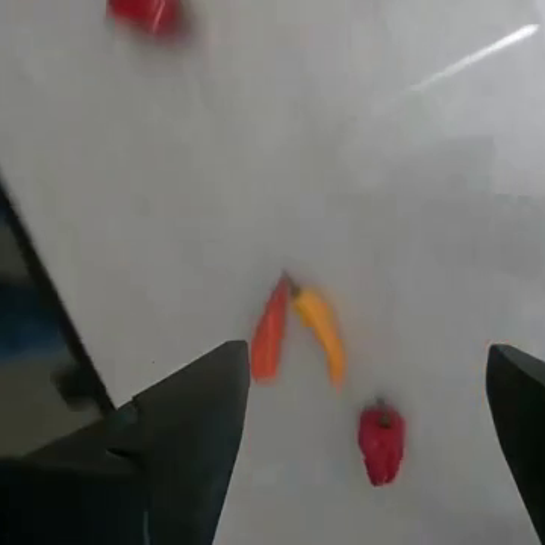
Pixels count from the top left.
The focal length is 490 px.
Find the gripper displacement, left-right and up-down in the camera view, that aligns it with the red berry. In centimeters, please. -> 1.6 right; 10.4 down
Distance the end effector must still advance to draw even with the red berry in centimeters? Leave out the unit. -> 10.2
